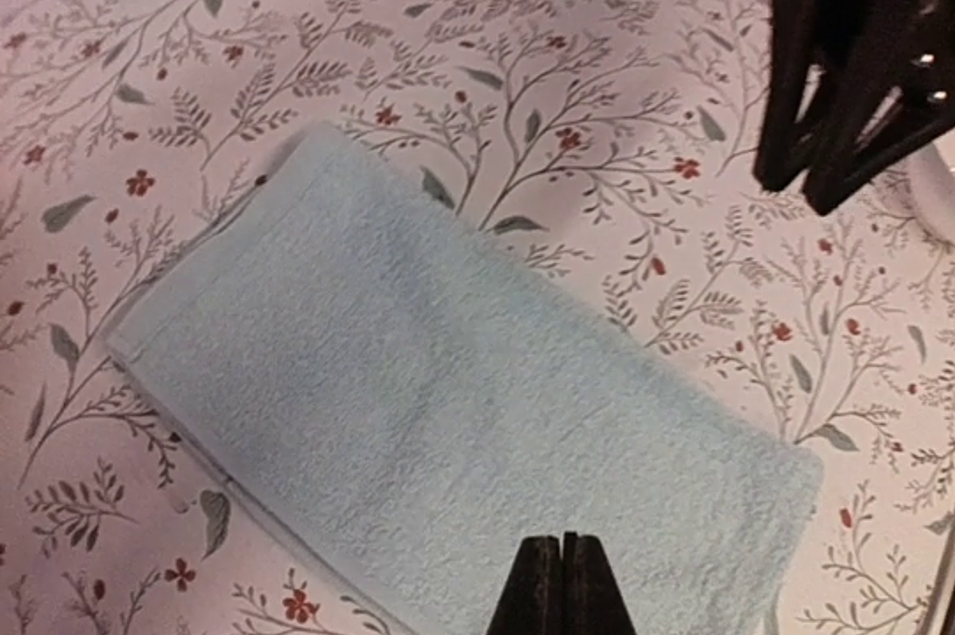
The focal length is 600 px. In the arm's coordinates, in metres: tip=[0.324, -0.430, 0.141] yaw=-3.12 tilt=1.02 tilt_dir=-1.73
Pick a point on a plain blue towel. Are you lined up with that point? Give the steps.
Plain blue towel: at (413, 406)
Where the gripper would land if it went straight down: (459, 573)
Error right in the picture ≈ -0.023 m
Error up in the picture ≈ 0.070 m
Picture right, in the arm's axes = (cos(yaw), sin(yaw)) = (cos(-3.12), sin(-3.12)) = (-1.000, -0.022)
Picture up, in the arm's axes = (-sin(yaw), cos(yaw)) = (0.022, -1.000)
Move = error right * picture right + error up * picture up = -0.023 * (-1.000, -0.022) + 0.070 * (0.022, -1.000) = (0.025, -0.069) m
New position = tip + move = (0.324, -0.430) + (0.025, -0.069) = (0.349, -0.499) m
Distance to move = sqrt(0.025^2 + (-0.069)^2) = 0.073 m
Lined up (within 0.02 m)? 0.073 >= 0.02, so no
